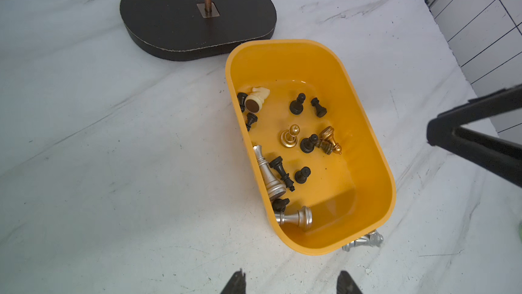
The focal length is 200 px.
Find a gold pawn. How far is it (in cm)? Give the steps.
Position in the image: (289, 134)
Endpoints: (286, 146), (292, 125)
Apparent span = sqrt((292 - 286)**2 + (146 - 125)**2) = 22 px
True span ~ 2.9 cm
Distance = focal length * true span / apparent span = 200 * 2.9 / 22 = 26.4 cm
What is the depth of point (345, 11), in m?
0.42
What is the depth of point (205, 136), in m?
0.26
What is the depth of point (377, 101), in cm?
37.6
